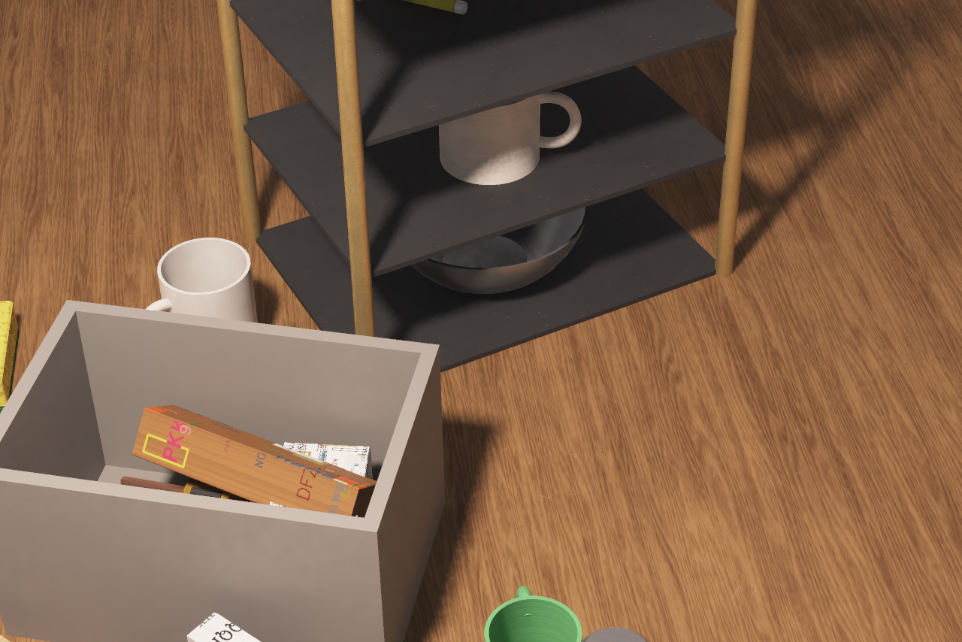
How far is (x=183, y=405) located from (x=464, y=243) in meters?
0.273

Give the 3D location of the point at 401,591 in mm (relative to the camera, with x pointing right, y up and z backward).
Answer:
(-59, -200, -1390)

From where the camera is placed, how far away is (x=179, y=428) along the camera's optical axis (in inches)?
56.83

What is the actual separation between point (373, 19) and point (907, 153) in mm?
613

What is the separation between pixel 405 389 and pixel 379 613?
0.195m

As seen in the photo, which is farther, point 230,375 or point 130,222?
point 130,222

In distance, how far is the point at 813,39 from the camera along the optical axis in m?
2.082

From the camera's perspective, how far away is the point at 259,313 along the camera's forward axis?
1725mm

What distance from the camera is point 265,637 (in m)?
1.370

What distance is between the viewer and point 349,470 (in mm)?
1444

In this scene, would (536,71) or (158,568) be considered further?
(536,71)

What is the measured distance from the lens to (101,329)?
1.469 meters

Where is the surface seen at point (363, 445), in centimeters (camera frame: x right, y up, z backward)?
(-9.4, -9.9, -149.3)

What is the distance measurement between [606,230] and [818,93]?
0.343 meters

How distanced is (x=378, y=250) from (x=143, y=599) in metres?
0.369

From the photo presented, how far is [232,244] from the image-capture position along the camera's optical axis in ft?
5.364

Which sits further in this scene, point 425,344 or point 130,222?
point 130,222

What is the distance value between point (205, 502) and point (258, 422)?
0.207 metres

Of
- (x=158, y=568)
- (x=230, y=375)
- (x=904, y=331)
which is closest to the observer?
(x=158, y=568)

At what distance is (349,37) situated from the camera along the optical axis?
54.86 inches

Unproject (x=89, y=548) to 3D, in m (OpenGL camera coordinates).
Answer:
(-0.282, -0.163, -1.346)

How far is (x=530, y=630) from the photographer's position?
52.71 inches

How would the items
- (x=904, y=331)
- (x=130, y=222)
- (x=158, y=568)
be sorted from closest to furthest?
(x=158, y=568), (x=904, y=331), (x=130, y=222)
